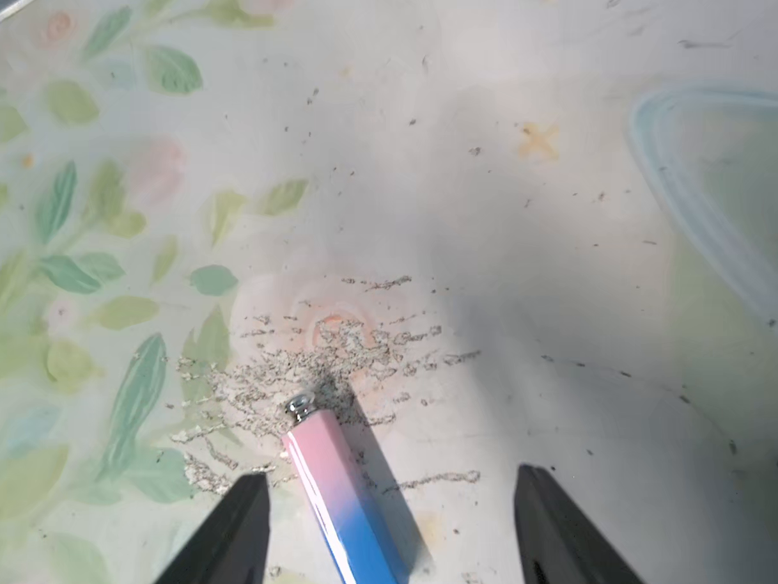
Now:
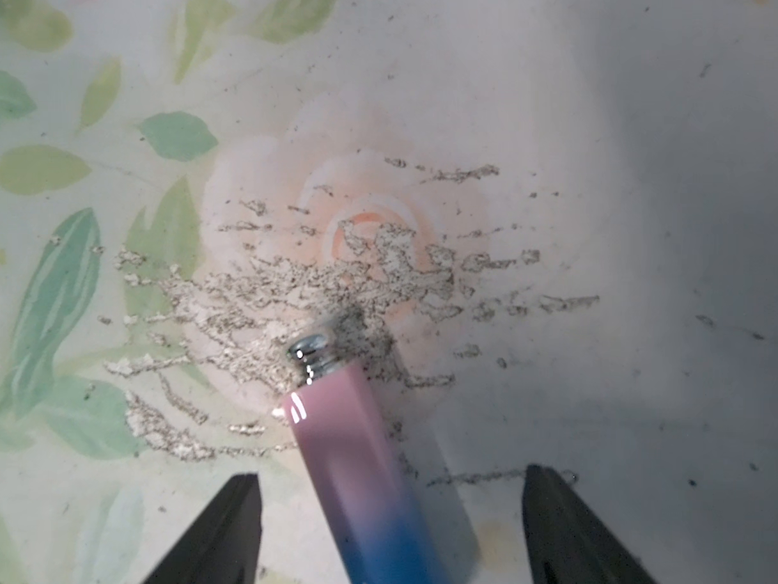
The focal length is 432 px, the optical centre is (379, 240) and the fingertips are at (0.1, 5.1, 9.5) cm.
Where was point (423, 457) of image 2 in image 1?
[378, 473]
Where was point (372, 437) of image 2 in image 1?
[341, 457]
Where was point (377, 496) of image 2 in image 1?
[348, 499]
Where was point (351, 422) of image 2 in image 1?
[326, 447]
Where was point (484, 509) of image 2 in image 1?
[422, 505]
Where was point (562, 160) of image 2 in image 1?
[449, 267]
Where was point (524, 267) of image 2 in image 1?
[432, 337]
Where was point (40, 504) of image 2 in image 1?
[127, 542]
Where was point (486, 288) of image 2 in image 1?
[410, 354]
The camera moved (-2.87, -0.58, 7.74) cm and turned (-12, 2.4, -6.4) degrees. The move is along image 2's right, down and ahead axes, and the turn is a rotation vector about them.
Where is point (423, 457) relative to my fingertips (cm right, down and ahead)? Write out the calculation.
In image 1: (378, 473)
Lens distortion: small, but non-square pixels can throw off triangulation
Estimated depth ≈ 12.3 cm
Right of the camera ≈ 1.2 cm
Down from the camera ≈ 5.7 cm
Offset = (right, down, depth) - fingertips = (1.2, 5.7, 12.3) - (0.1, 5.1, 9.5) = (1.1, 0.6, 2.8) cm
If I closed now, would that point be between the fingertips? no
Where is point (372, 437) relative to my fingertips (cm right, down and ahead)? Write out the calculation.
In image 1: (341, 457)
Lens distortion: small, but non-square pixels can throw off triangulation
Estimated depth ≈ 10.8 cm
Right of the camera ≈ -0.2 cm
Down from the camera ≈ 4.6 cm
Offset = (right, down, depth) - fingertips = (-0.2, 4.6, 10.8) - (0.1, 5.1, 9.5) = (-0.3, -0.5, 1.3) cm
If I closed now, would that point be between the fingertips? maybe
